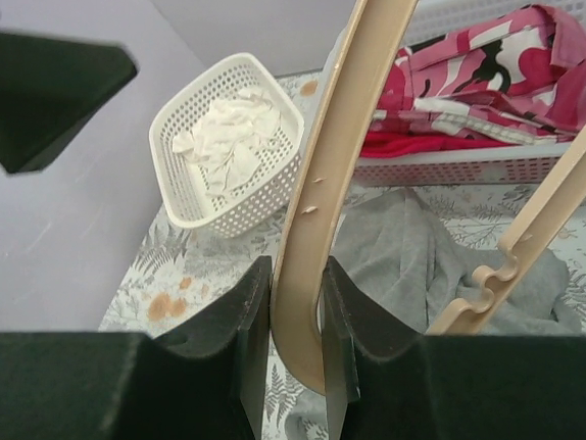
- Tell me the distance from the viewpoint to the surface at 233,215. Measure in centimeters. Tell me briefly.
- Looking through the camera, the surface at 233,215 is about 55.0 centimeters away.
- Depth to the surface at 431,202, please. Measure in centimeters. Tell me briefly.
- In this image, the depth of the surface at 431,202 is roughly 48.9 centimeters.
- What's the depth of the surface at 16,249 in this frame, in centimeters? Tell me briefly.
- The surface at 16,249 lies at roughly 58.9 centimeters from the camera.
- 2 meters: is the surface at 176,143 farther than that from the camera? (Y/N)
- N
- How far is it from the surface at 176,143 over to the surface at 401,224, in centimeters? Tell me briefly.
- Measured point to point, the surface at 176,143 and the surface at 401,224 are 48.6 centimeters apart.
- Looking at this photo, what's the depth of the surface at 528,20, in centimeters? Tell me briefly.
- The estimated depth of the surface at 528,20 from the camera is 44.7 centimeters.
